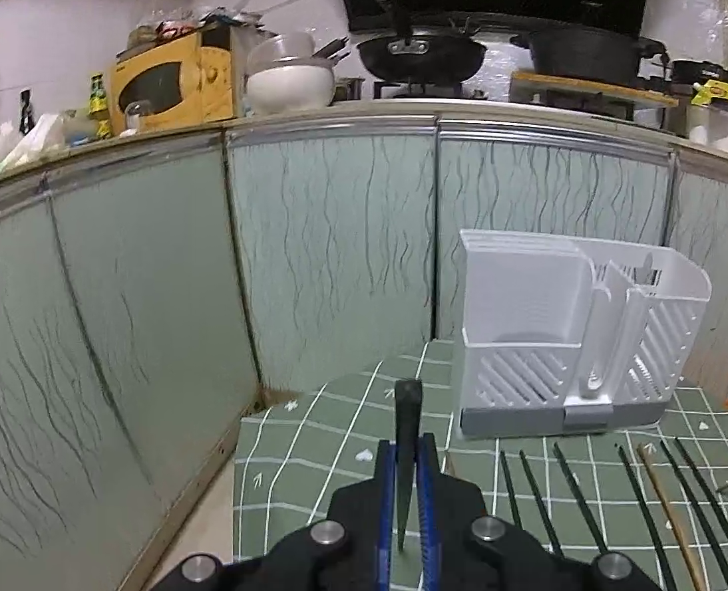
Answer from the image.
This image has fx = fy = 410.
Q1. Tell me the distance from the camera to pixel (586, 552). Use centimetres.
A1. 23.6 centimeters

Q2. Pixel (598, 54) — depth, in centimetres?
A2. 71.0 centimeters

Q3. Need depth of pixel (552, 294) from the camera. Use centimetres.
A3. 32.0 centimeters

Q4. What depth would a depth sensor at the camera report for pixel (183, 173), in centimetres?
A4. 72.5 centimeters

Q5. Please report the distance between the lens and pixel (253, 445). Use centimetres.
A5. 38.9 centimeters

Q6. Looking from the camera, how much further away is pixel (101, 135) than pixel (590, 478), in centimetres?
A6. 65.7 centimeters

